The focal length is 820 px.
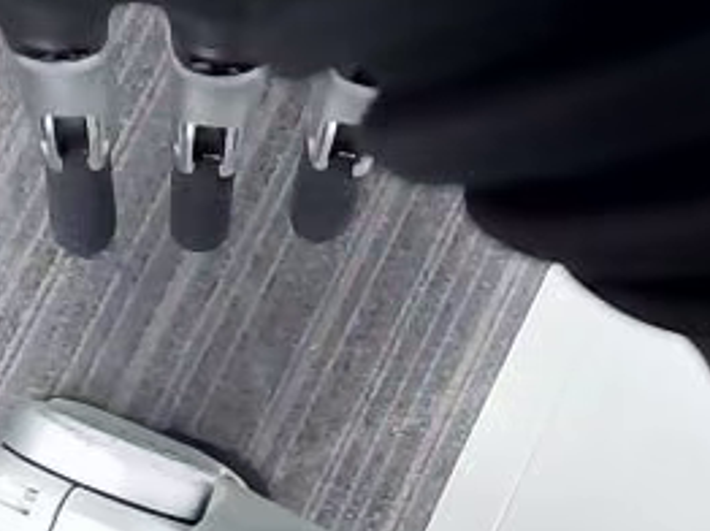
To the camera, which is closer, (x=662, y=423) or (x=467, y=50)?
(x=467, y=50)

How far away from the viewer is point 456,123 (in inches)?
2.51

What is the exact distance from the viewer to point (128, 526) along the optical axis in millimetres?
296

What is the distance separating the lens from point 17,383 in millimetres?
562

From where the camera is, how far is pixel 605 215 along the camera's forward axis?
6.6 cm

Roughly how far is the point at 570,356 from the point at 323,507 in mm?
224

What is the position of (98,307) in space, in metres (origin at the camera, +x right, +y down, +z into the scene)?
(-0.187, 0.031, 0.587)

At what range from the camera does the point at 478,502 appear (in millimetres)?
631

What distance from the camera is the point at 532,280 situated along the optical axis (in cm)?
72.6

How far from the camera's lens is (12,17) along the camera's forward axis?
0.087 meters

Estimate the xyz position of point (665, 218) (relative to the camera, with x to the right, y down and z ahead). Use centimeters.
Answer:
(2.3, -0.3, 6.3)

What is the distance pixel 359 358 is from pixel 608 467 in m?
0.210

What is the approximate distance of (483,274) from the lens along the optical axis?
0.711 meters

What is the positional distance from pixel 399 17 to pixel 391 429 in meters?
0.623

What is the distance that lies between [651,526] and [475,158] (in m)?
0.460

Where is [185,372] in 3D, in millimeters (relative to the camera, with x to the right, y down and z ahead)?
(-127, 81, 607)

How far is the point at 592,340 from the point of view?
62.4 centimetres

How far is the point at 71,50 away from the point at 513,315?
622mm

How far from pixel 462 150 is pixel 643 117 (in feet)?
0.043
